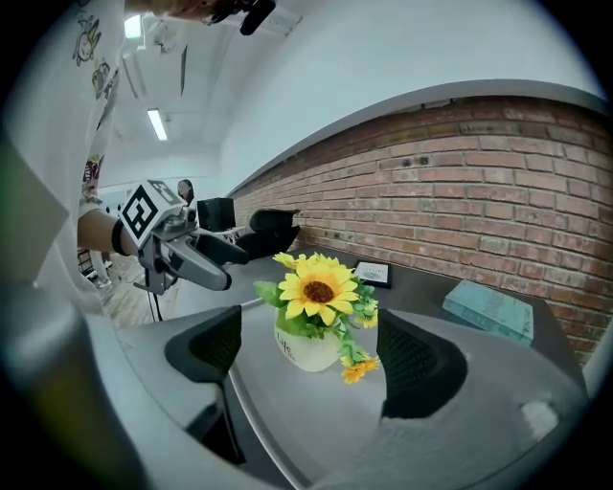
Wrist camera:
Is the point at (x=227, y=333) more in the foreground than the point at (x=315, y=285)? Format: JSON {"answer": true}
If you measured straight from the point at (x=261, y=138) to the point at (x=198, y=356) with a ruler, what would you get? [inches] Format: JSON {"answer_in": 59}
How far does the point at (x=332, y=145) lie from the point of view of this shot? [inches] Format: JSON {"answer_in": 29}
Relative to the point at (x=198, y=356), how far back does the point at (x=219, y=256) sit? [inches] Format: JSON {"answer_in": 8}
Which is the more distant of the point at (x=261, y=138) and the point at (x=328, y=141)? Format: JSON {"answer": "point at (x=261, y=138)"}
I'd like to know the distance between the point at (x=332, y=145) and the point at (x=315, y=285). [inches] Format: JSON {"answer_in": 33}
